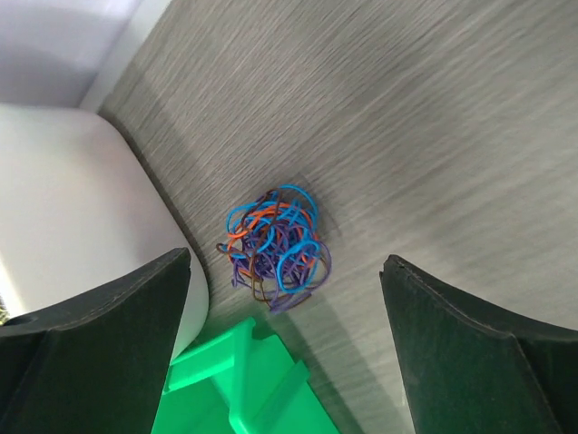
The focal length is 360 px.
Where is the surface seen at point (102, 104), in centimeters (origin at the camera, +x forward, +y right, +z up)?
(31.0, -16.3, 9.8)

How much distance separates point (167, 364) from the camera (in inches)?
4.91

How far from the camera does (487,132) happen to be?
7.18 inches

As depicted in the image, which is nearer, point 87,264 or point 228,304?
point 87,264

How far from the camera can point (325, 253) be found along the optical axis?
24.1 centimetres

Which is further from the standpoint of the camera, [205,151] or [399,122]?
[205,151]

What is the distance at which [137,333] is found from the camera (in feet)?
0.329

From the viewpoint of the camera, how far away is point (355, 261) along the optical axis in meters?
0.234

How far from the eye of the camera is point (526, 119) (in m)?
0.173

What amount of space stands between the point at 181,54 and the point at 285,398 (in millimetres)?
253

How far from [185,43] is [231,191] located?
11.1cm

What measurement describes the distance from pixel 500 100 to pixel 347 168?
0.088 m

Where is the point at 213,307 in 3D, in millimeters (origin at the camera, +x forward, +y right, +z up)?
(300, -64, -76)

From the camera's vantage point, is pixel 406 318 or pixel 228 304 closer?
pixel 406 318

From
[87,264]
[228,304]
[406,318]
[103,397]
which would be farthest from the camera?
[228,304]

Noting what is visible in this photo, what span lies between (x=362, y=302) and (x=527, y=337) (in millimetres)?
182

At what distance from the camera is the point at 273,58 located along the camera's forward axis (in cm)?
22.6

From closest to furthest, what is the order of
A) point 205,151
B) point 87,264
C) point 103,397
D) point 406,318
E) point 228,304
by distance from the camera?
point 103,397 < point 406,318 < point 87,264 < point 205,151 < point 228,304

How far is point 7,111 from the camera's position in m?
0.215

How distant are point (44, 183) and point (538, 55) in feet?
0.880

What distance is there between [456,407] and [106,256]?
0.202 meters

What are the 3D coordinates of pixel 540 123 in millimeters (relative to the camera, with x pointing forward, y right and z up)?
(171, 123, 46)

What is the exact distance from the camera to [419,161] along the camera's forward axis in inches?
7.93
